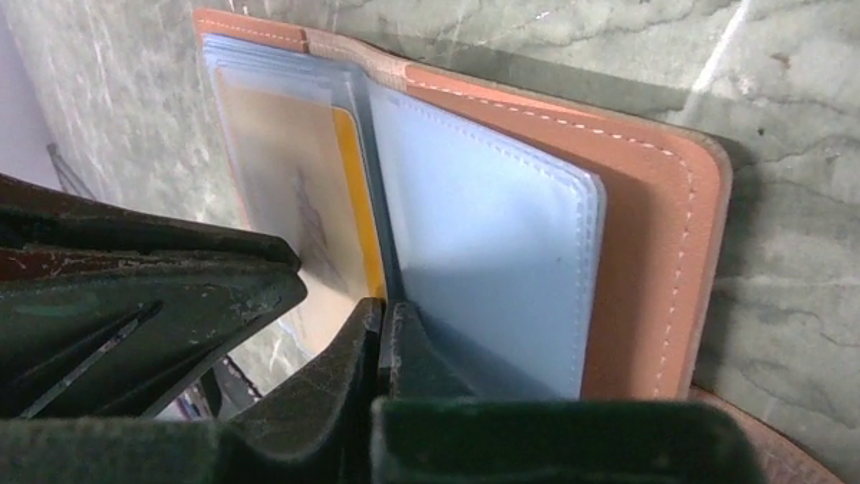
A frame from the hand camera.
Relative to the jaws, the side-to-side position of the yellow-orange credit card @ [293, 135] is 1 in to the left.
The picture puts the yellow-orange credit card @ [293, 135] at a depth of 6 in.
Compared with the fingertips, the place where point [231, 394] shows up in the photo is lower.
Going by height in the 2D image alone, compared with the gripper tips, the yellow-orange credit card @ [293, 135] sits higher.
